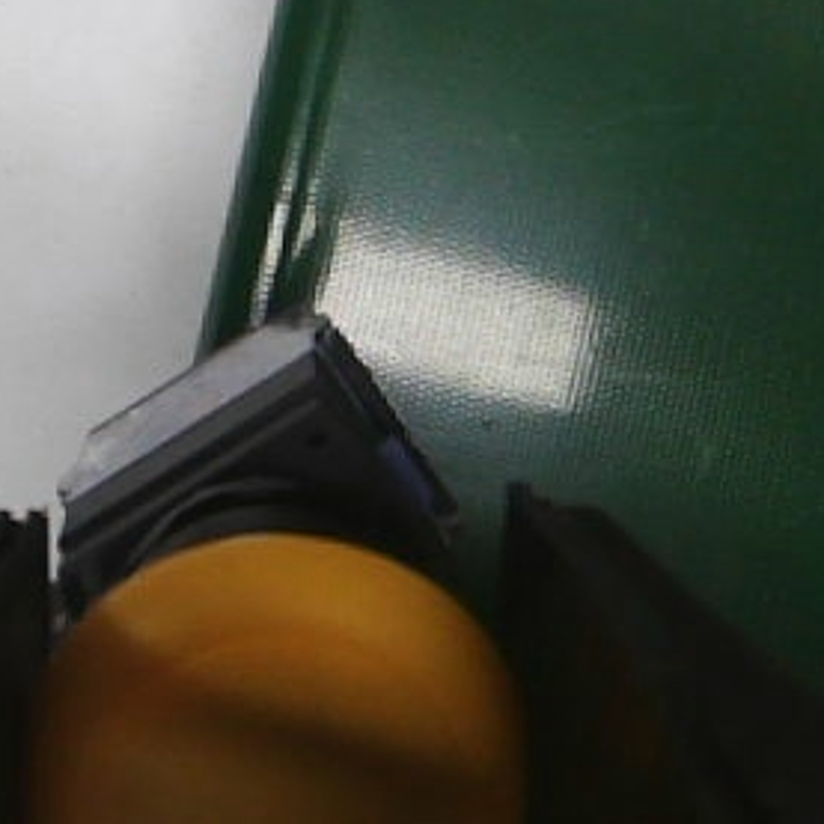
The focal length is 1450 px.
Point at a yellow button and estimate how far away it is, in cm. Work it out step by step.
Pixel: (278, 768)
Opposite edges: (31, 777), (522, 777)
Size in pixels = 522 - 31 = 491 px
True size: about 3.6 cm
Distance = focal length * true size / size in pixels = 1450 * 3.6 / 491 = 10.6 cm
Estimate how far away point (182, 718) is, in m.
0.102
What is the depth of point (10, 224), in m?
0.261
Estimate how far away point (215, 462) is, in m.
0.133
